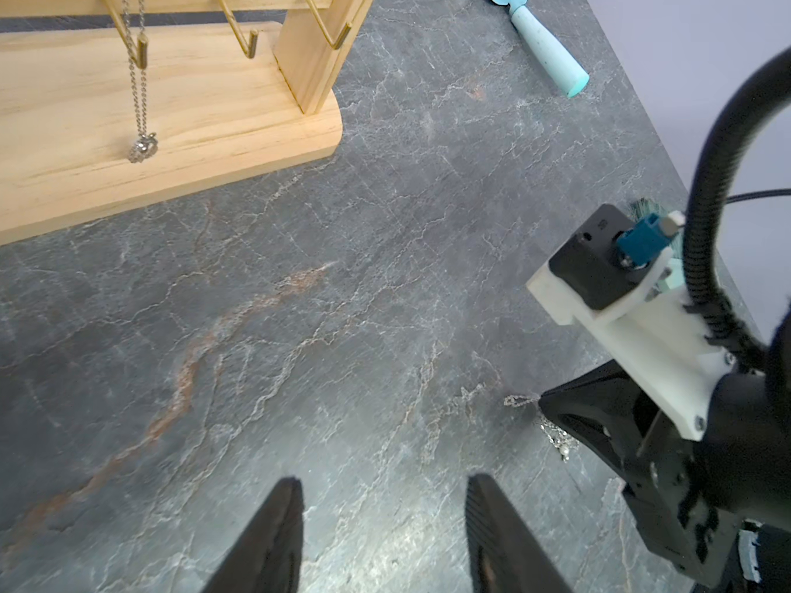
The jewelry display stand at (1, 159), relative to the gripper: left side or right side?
left
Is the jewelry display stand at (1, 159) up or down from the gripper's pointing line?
up
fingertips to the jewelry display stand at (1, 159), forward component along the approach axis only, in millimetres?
106
